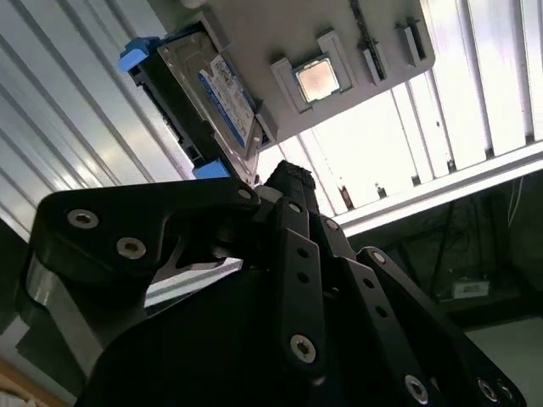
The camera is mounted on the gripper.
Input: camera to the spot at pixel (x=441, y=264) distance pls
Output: 150.6 centimetres
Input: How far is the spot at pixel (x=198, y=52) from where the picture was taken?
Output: 23.7 centimetres
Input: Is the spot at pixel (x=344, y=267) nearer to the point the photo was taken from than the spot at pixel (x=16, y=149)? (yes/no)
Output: Yes
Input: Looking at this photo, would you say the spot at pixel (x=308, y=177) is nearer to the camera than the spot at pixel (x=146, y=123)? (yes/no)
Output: Yes
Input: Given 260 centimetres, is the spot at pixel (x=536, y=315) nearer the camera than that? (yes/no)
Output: Yes
